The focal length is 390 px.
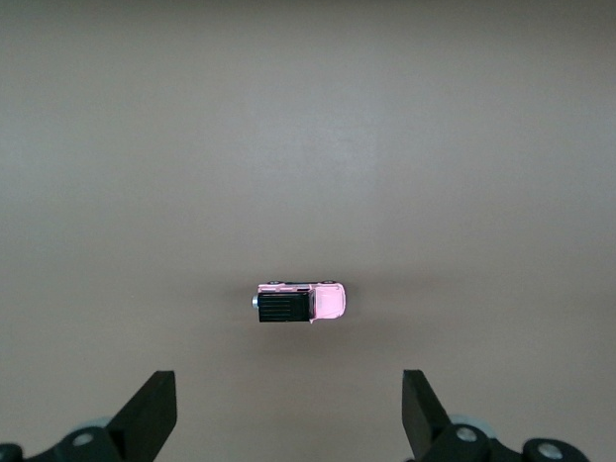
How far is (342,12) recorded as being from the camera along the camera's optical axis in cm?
53.9

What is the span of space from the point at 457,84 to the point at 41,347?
0.745m

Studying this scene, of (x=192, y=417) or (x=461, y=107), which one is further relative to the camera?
(x=192, y=417)

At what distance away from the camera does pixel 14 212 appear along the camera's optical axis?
23.17 inches

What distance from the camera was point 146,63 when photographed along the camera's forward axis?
22.02 inches

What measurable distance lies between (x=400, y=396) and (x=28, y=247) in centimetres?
61.4

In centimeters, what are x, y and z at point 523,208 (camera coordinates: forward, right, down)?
(54.7, 31.1, -3.3)

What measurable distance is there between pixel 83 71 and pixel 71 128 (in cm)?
8.4

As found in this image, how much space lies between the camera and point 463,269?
0.558 meters

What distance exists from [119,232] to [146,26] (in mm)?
305

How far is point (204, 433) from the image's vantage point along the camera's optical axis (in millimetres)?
600

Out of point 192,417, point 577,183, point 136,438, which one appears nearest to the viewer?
point 136,438

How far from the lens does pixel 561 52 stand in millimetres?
527

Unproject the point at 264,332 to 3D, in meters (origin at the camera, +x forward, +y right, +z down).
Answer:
(0.583, -0.065, 0.155)

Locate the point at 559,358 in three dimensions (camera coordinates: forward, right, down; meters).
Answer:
(0.560, 0.375, 0.191)

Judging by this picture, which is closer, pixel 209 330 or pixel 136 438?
pixel 136 438

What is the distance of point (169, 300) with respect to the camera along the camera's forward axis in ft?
1.924

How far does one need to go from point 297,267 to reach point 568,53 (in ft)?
1.598

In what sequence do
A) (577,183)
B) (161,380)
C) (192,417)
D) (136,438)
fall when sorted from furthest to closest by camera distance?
(192,417)
(577,183)
(161,380)
(136,438)

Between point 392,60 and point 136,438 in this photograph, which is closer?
point 136,438

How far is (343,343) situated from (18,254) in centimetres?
51.8

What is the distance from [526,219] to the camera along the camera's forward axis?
54.7cm

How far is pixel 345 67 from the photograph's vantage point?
1.787ft
